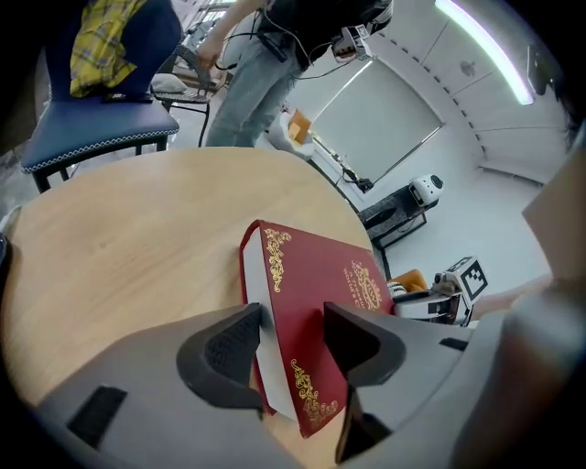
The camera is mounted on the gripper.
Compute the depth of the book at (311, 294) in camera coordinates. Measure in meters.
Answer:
0.107
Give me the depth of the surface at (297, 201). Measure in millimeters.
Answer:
311
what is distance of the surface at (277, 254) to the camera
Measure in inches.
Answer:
4.3
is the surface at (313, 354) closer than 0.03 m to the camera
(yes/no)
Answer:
No.
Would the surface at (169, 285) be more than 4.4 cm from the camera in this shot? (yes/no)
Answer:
Yes.
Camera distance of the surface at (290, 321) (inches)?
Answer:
3.5
